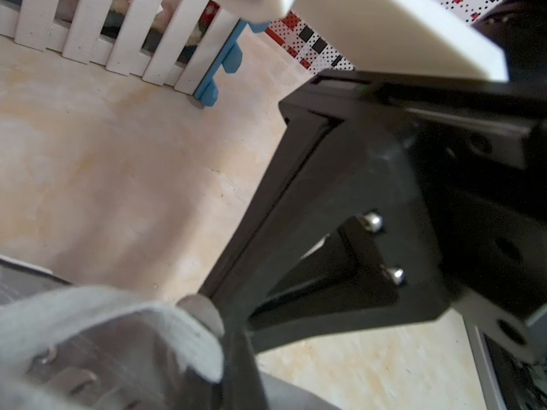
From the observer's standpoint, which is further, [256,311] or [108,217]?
[108,217]

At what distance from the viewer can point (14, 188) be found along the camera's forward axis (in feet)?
0.494

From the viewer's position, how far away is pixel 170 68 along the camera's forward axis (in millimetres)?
263

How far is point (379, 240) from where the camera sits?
10.7 cm

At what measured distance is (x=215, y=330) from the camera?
0.316 feet

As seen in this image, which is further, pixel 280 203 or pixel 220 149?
pixel 220 149

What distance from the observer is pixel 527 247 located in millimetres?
97

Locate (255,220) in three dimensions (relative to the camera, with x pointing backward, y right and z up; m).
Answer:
(-0.110, -0.006, -0.004)

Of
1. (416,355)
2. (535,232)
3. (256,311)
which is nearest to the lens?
(535,232)

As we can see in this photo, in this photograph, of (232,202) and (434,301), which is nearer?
(434,301)

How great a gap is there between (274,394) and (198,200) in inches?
5.00

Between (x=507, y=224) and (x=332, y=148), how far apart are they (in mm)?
46

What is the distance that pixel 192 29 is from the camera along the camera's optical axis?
24.4 cm

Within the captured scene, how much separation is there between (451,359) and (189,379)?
317mm

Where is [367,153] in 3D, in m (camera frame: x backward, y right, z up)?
(-0.094, 0.024, 0.013)

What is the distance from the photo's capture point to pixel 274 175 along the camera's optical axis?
0.115m

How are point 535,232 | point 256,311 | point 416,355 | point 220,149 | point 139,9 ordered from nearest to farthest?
point 535,232, point 256,311, point 139,9, point 220,149, point 416,355

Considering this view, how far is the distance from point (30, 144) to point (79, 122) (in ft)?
0.120

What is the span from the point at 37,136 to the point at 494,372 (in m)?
0.421

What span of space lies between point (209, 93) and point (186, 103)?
2.3cm

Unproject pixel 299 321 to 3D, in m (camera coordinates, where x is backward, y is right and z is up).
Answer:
(-0.119, 0.007, -0.035)

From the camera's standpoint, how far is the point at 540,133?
8.2 cm

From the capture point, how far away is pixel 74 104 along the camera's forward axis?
201 millimetres
